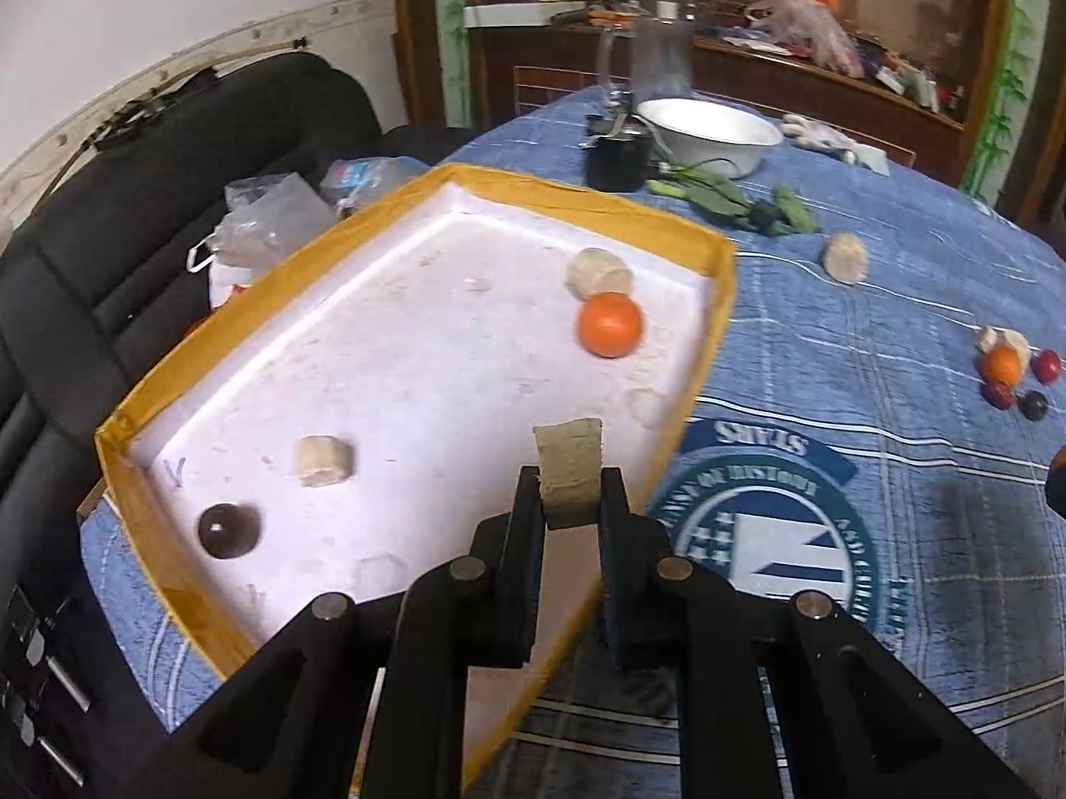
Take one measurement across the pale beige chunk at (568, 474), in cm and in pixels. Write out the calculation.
Real size ≈ 1.4 cm
Edge pixels: (540, 478), (601, 471)
Size in pixels = √((601 - 540)² + (478 - 471)²) = 61 px
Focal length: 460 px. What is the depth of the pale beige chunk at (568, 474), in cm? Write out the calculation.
Depth = focal length · real size / size in pixels = 460 · 1.4 / 61 = 10.6 cm
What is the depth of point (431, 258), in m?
0.281
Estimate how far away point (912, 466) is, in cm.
18.4
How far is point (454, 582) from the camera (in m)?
0.071
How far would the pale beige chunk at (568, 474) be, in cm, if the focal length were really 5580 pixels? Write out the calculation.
Depth = focal length · real size / size in pixels = 5580 · 1.4 / 61 = 128.1 cm
